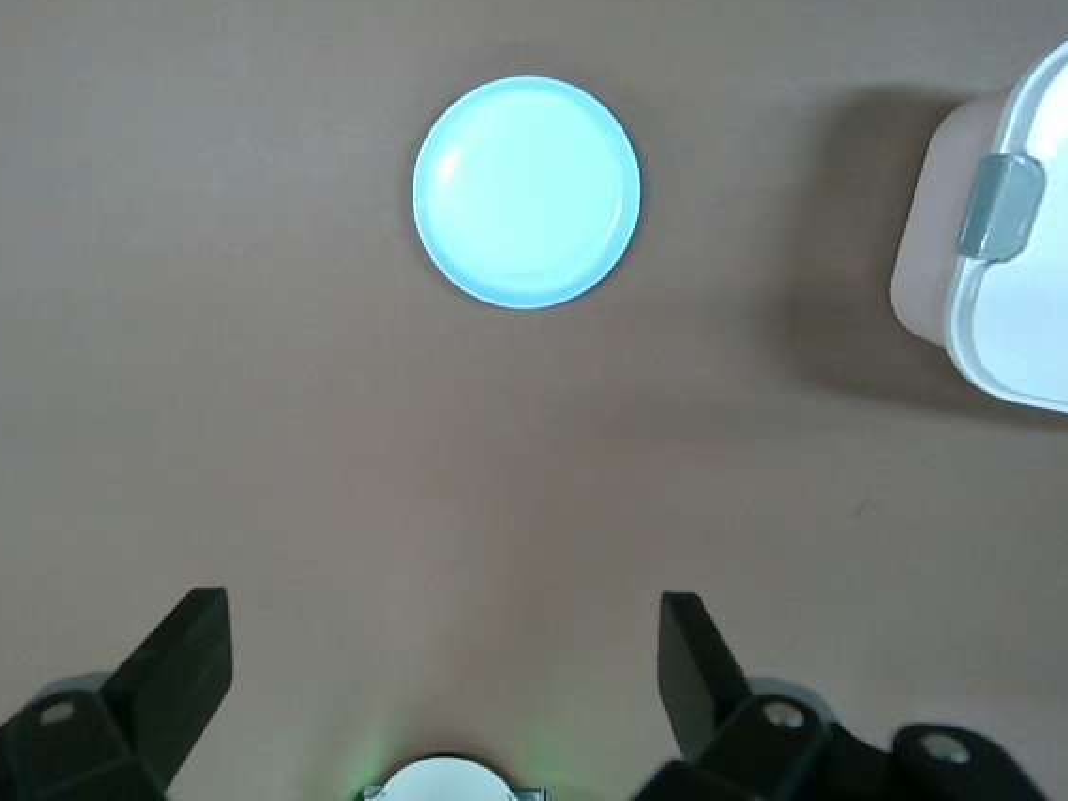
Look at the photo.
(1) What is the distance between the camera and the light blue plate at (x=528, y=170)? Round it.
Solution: 60 centimeters
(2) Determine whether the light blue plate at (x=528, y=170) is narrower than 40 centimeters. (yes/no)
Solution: Yes
